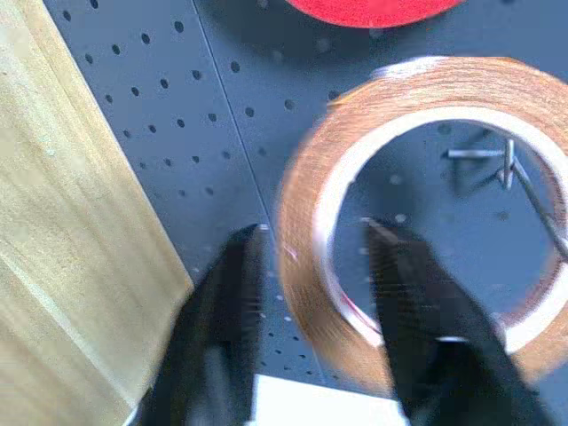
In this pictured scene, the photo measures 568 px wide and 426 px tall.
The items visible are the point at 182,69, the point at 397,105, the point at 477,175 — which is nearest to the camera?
the point at 397,105

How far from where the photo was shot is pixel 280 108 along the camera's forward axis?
19.8 cm

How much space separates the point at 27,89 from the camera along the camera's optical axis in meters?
0.207

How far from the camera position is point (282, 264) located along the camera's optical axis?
0.111m

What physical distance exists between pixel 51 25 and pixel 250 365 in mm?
252

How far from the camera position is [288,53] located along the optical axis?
0.177 m

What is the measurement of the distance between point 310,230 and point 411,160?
0.103m

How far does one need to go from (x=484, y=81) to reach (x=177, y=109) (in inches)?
6.96

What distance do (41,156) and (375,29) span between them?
0.664 ft

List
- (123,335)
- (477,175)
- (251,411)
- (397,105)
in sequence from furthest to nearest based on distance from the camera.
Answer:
(123,335) > (477,175) > (397,105) > (251,411)

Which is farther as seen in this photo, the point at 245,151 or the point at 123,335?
the point at 123,335

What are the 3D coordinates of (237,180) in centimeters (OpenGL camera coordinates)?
(-2.9, 2.0, -24.1)

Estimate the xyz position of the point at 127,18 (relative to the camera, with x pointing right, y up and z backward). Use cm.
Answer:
(-8.8, 11.1, -20.1)

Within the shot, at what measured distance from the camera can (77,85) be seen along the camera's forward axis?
0.235 metres

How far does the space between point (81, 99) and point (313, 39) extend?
0.167m

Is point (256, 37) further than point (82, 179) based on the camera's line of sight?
No

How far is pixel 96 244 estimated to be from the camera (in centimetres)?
24.4

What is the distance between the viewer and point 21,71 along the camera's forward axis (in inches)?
8.06

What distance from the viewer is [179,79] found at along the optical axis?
21.0 cm

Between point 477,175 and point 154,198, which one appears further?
point 154,198

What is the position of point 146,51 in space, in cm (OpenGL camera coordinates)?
(-8.0, 9.5, -21.0)

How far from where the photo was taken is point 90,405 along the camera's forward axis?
0.781 ft

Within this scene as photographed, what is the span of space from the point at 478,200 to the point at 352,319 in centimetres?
11.9
